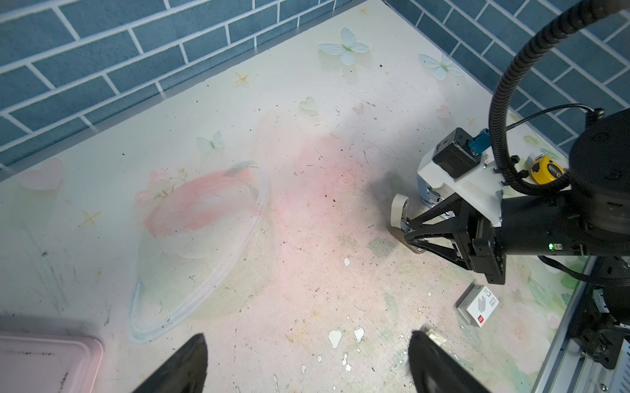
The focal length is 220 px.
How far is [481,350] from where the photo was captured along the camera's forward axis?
12.90 inches

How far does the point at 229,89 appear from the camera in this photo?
41.5 cm

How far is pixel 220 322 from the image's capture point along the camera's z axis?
290 millimetres

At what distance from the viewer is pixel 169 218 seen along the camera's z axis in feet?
1.061

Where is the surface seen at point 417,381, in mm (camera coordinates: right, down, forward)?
(42, 58, 82)

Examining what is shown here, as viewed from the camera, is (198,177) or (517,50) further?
(517,50)

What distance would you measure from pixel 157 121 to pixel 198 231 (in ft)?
0.653

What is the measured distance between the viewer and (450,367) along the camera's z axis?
0.071m

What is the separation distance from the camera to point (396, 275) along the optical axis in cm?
34.5

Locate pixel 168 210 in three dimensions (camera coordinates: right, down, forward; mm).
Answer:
(-205, -5, 327)

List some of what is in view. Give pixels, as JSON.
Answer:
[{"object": "pink box", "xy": [44, 360]}]

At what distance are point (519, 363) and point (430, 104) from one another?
18.15 inches

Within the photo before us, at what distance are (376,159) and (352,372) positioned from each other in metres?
0.320

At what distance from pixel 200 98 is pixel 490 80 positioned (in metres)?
0.694

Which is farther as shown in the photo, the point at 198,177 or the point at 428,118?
the point at 428,118

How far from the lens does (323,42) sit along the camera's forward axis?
0.496 metres

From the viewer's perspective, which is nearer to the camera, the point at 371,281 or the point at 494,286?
the point at 371,281

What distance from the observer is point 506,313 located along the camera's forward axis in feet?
1.156
